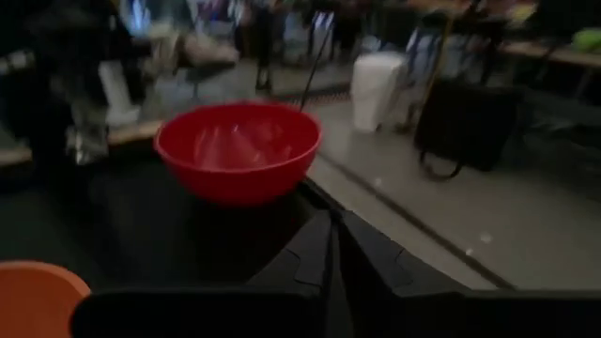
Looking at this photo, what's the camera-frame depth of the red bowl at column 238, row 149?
56.2 centimeters or so.

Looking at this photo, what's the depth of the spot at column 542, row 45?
209.4 centimeters or so.

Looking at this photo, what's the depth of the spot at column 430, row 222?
157.3 centimeters or so.

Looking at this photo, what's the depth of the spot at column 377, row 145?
229.7 centimeters or so.

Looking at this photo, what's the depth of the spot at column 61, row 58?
35.8 centimeters or so.

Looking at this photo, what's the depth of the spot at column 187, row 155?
51.8 centimeters or so.

